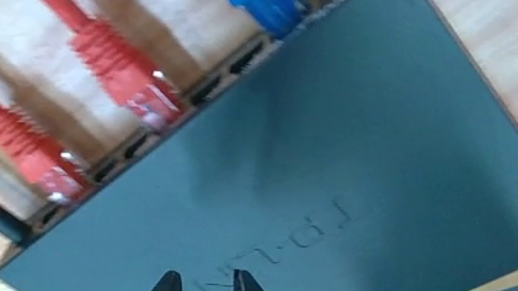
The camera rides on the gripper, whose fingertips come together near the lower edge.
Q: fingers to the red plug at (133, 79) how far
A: roughly 5.7 cm
